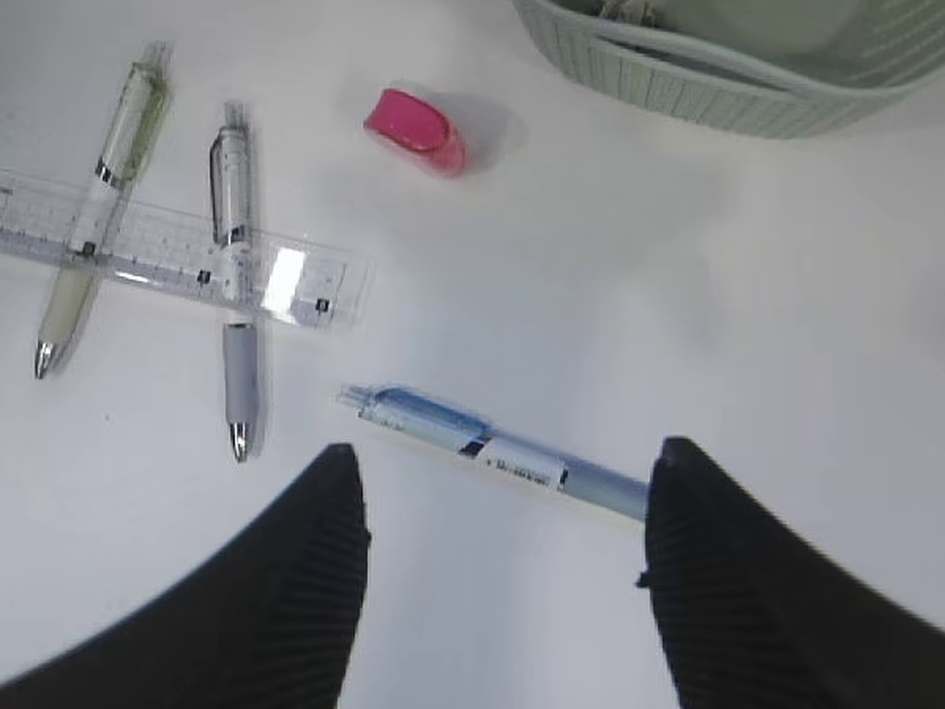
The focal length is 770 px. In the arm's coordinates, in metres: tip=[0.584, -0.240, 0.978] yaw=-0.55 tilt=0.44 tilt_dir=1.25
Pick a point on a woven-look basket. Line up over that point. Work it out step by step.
Woven-look basket: pixel (800, 45)
Spot straight below the gripper: (541, 367)
Gap right in the picture: about 0.103 m
Gap up in the picture: about 0.128 m
Picture right, in the arm's axes = (cos(yaw), sin(yaw)) = (cos(-0.55), sin(-0.55)) = (0.853, -0.523)
Picture up, in the arm's axes = (-sin(yaw), cos(yaw)) = (0.523, 0.853)
Move = gap right * picture right + gap up * picture up = 0.103 * (0.853, -0.523) + 0.128 * (0.523, 0.853) = (0.155, 0.055) m
New position = tip + move = (0.584, -0.240) + (0.155, 0.055) = (0.739, -0.185) m
Distance to move = sqrt(0.155^2 + 0.055^2) = 0.164 m
Lined up already (within 0.02 m)? 0.164 >= 0.02, so no
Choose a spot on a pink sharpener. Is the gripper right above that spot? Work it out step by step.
Pink sharpener: pixel (401, 117)
Spot straight below the gripper: (541, 367)
Gap right in the picture: about -0.051 m
Gap up in the picture: about 0.094 m
Picture right, in the arm's axes = (cos(yaw), sin(yaw)) = (cos(-0.55), sin(-0.55)) = (0.853, -0.523)
Picture up, in the arm's axes = (-sin(yaw), cos(yaw)) = (0.523, 0.853)
Move = gap right * picture right + gap up * picture up = -0.051 * (0.853, -0.523) + 0.094 * (0.523, 0.853) = (0.006, 0.107) m
New position = tip + move = (0.584, -0.240) + (0.006, 0.107) = (0.590, -0.133) m
Distance to move = sqrt(0.006^2 + 0.107^2) = 0.107 m
Lined up (within 0.02 m)? 0.107 >= 0.02, so no
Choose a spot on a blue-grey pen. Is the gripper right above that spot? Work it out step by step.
Blue-grey pen: pixel (404, 409)
Spot straight below the gripper: (541, 367)
Gap right in the picture: about -0.053 m
Gap up in the picture: about -0.016 m
Picture right, in the arm's axes = (cos(yaw), sin(yaw)) = (cos(-0.55), sin(-0.55)) = (0.853, -0.523)
Picture up, in the arm's axes = (-sin(yaw), cos(yaw)) = (0.523, 0.853)
Move = gap right * picture right + gap up * picture up = -0.053 * (0.853, -0.523) + (-0.016) * (0.523, 0.853) = (-0.054, 0.014) m
New position = tip + move = (0.584, -0.240) + (-0.054, 0.014) = (0.530, -0.226) m
Distance to move = sqrt((-0.054)^2 + 0.014^2) = 0.056 m
Lined up (within 0.02 m)? 0.056 >= 0.02, so no
